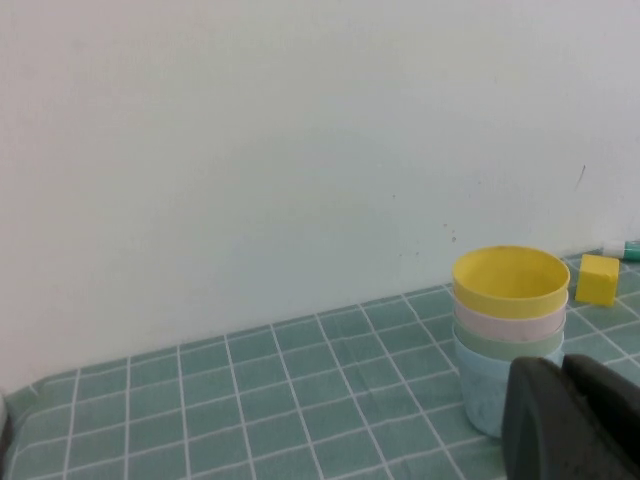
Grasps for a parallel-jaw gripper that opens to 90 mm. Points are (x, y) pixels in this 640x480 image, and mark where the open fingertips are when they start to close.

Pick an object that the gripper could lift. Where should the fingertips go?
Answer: [[568, 282], [628, 290]]

